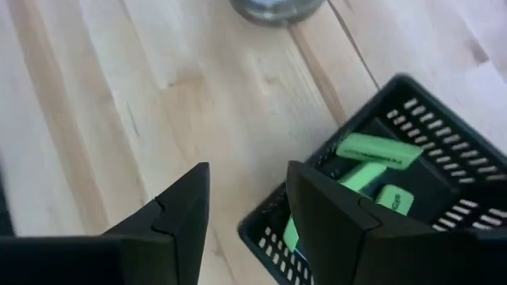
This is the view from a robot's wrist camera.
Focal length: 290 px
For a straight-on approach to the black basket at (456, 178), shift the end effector 161 mm to the right and 54 mm down.
